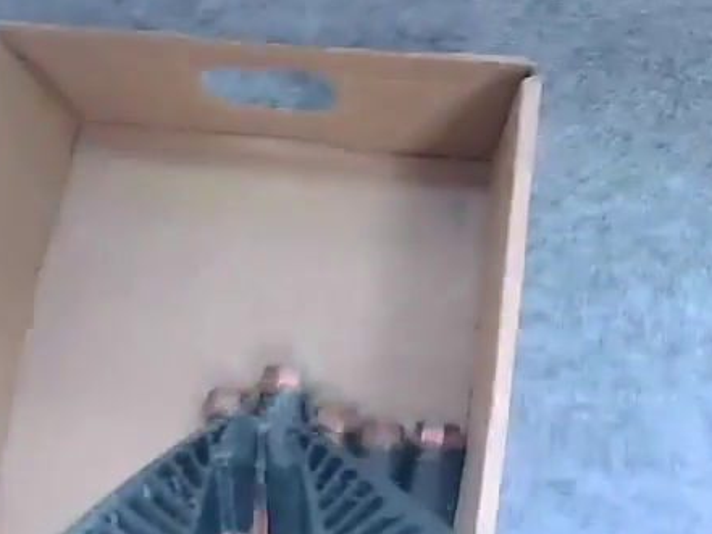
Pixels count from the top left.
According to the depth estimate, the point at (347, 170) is 0.296m from the camera.
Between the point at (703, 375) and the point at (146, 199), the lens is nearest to the point at (703, 375).
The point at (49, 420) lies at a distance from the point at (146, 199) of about 0.097m.
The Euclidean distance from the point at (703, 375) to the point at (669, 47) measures 0.124m.
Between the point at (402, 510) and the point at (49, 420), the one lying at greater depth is the point at (49, 420).
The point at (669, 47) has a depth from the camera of 0.282m.
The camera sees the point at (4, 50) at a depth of 0.261m.
